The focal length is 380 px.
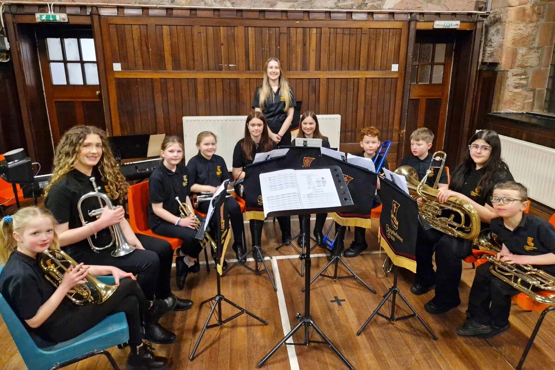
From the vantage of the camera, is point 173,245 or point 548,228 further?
point 173,245

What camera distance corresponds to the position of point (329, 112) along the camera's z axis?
5988 mm

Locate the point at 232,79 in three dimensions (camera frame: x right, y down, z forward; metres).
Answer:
(-0.66, -1.55, 5.61)

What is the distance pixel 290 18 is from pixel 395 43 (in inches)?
64.1

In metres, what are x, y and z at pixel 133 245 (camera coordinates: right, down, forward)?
(-0.99, 0.41, 2.63)

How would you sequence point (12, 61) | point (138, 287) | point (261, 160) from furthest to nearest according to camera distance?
1. point (12, 61)
2. point (261, 160)
3. point (138, 287)

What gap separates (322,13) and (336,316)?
4363 mm

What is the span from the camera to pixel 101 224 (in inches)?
92.5

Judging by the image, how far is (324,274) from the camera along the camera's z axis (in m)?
3.42

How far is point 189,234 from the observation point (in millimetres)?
2988

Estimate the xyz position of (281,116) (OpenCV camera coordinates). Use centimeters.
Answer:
(5, -82, 457)

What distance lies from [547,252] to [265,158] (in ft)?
6.19

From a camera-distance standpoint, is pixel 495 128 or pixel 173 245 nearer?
pixel 173 245

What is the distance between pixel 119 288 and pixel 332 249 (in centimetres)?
211

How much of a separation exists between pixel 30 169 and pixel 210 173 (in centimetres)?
177

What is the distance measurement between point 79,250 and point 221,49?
385cm

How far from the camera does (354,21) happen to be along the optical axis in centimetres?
558

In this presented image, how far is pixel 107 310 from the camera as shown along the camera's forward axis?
2061 mm

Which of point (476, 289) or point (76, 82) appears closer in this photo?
point (476, 289)

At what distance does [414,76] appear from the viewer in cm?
629

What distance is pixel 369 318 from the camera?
8.82 ft

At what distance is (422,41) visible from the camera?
6.08 m

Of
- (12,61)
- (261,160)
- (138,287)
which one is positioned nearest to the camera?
(138,287)
